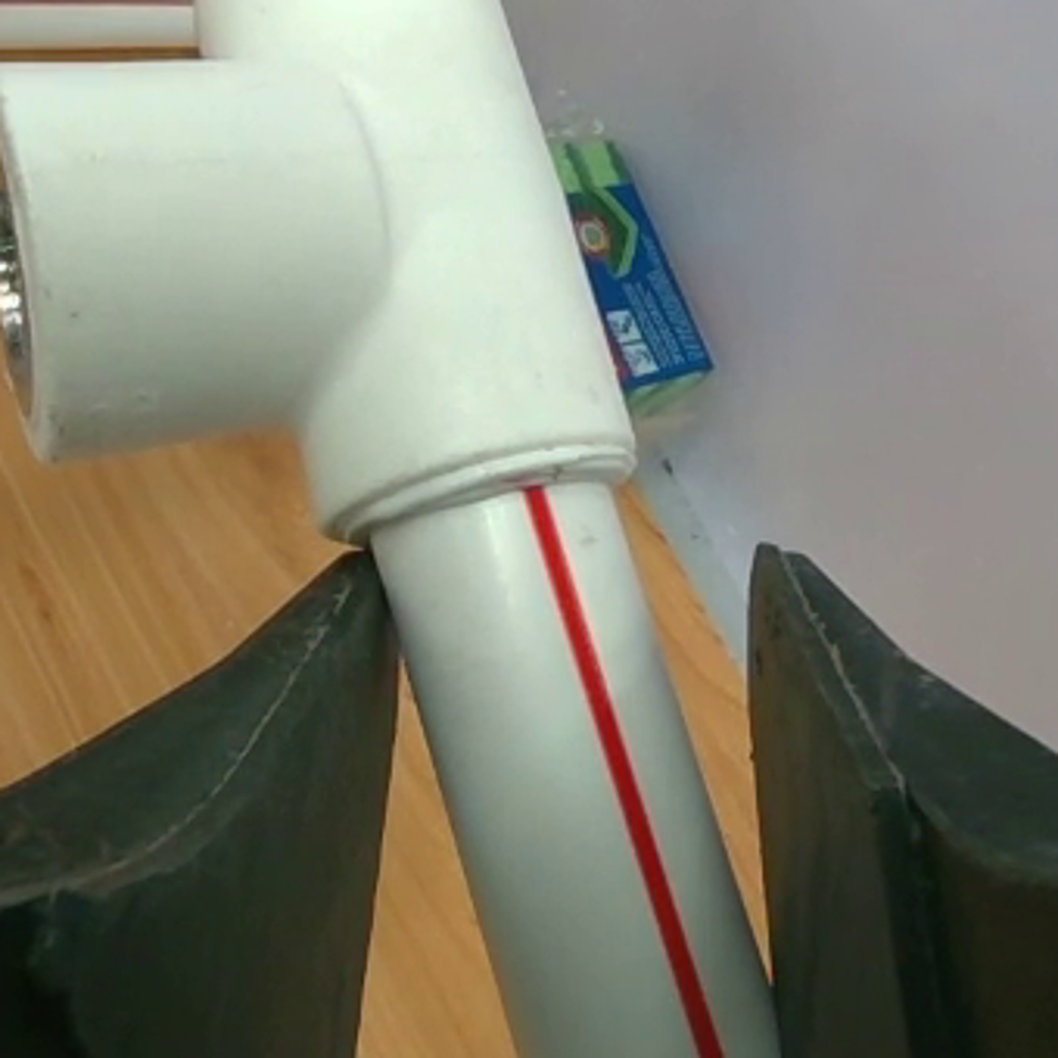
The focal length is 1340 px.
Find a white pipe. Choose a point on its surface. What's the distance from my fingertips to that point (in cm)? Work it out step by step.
Where the fingertips would meet: at (514, 596), depth ≈ 14.9 cm
White pipe: at (614, 1009), depth ≈ 11.6 cm
Forward = object depth − fingertip depth = 11.6 − 14.9 = -3.3 cm
Right of the fingertips ≈ 1.0 cm
Down from the fingertips ≈ 3.2 cm
Distance = √(forward² + right² + down²) = √((-3.3)² + 1.0² + 3.2²) = 4.7 cm
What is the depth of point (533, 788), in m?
0.120
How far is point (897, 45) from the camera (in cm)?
48.6
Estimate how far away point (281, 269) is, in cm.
12.1
